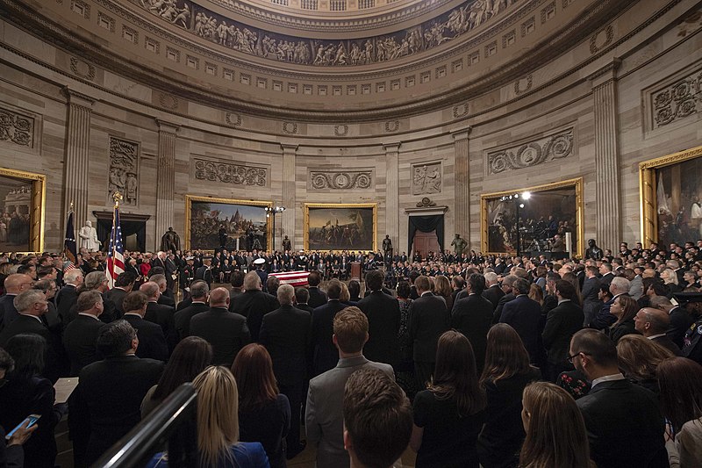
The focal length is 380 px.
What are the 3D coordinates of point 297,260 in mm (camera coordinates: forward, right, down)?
(20922, -3010, 1468)

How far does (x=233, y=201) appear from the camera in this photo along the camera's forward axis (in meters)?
23.6

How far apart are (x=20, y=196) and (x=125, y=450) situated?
19.3 metres

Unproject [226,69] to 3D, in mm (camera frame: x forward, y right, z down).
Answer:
(24547, -8124, -10737)

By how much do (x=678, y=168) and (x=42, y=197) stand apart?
23.6 m

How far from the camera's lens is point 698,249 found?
9.74 metres

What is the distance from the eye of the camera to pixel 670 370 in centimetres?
233

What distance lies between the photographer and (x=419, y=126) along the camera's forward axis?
971 inches

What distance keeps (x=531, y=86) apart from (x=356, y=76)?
12.3m

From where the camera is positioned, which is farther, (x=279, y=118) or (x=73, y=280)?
(x=279, y=118)

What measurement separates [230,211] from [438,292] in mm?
20097

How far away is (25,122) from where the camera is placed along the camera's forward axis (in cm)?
1541

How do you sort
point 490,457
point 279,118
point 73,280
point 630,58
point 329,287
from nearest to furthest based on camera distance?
point 490,457, point 329,287, point 73,280, point 630,58, point 279,118

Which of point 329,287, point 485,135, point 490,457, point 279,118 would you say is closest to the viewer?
point 490,457

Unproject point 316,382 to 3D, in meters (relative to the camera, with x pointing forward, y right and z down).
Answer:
(2.48, -0.23, 0.98)

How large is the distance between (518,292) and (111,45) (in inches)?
873

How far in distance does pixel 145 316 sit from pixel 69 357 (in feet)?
2.82

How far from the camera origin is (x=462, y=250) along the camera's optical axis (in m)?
21.0

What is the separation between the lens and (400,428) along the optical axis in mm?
1457

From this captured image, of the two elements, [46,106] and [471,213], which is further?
[471,213]

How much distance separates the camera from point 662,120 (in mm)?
12680

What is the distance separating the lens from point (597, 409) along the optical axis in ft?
7.26

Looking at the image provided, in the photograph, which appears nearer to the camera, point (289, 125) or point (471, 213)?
point (471, 213)
